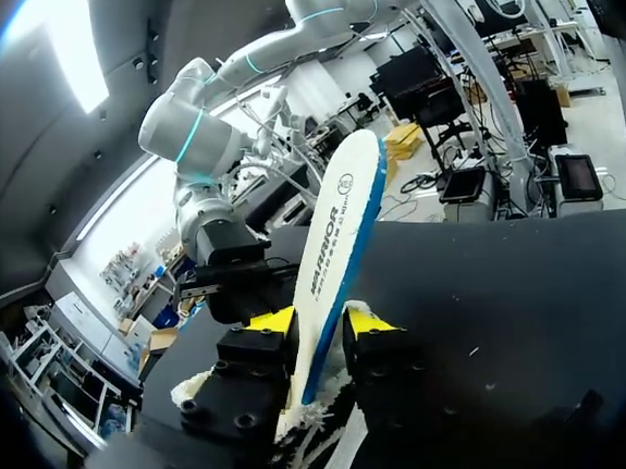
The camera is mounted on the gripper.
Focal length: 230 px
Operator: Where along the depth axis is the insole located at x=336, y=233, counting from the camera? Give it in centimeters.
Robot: Approx. 9.6 centimeters.
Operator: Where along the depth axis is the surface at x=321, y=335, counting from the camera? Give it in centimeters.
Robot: Approx. 9.3 centimeters.
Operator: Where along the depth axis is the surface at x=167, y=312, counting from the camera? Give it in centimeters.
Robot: Approx. 321.0 centimeters.
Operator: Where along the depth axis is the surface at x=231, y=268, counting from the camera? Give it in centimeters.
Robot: Approx. 21.3 centimeters.
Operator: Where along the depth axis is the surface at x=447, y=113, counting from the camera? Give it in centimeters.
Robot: Approx. 150.6 centimeters.
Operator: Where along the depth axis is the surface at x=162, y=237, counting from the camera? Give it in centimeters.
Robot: Approx. 387.6 centimeters.
